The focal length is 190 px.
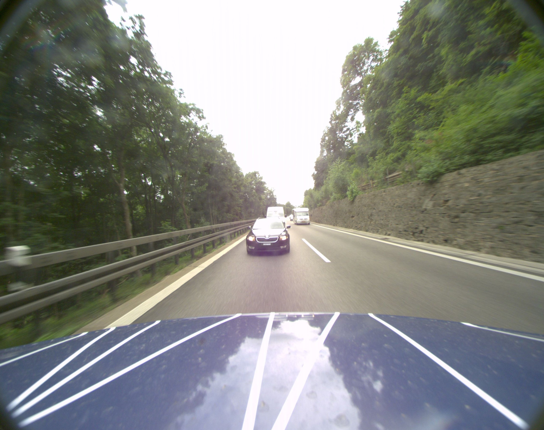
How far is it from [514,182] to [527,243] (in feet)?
6.21

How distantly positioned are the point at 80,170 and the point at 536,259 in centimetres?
1837

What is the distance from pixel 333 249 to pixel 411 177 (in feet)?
21.9

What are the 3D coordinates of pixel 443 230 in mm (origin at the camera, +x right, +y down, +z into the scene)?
(6901, 551, 7714)

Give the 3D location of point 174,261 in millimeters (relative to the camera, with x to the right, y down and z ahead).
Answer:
(-3491, 1586, 6777)

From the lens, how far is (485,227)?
6.28 m

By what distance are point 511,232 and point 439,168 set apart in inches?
151

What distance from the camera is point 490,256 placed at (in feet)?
19.5

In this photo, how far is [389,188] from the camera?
12.6m

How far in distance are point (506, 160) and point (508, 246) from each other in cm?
291

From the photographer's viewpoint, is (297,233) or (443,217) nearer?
(443,217)

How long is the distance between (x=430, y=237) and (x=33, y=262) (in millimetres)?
14086

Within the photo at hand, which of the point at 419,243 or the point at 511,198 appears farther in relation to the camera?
the point at 419,243

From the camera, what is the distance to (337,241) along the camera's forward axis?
35.9 feet

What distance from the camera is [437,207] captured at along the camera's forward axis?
834cm

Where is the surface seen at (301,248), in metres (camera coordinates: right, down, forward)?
(1.35, 1.53, 9.21)

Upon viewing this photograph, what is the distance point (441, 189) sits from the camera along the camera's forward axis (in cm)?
827

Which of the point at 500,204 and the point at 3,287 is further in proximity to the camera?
the point at 500,204

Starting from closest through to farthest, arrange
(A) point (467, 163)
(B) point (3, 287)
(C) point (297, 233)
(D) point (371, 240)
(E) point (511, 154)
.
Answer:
1. (B) point (3, 287)
2. (E) point (511, 154)
3. (A) point (467, 163)
4. (D) point (371, 240)
5. (C) point (297, 233)

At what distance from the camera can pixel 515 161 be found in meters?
5.84

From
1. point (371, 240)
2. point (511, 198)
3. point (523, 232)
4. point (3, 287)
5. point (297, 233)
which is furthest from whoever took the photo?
point (297, 233)

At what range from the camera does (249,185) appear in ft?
139

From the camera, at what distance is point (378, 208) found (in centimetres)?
1313
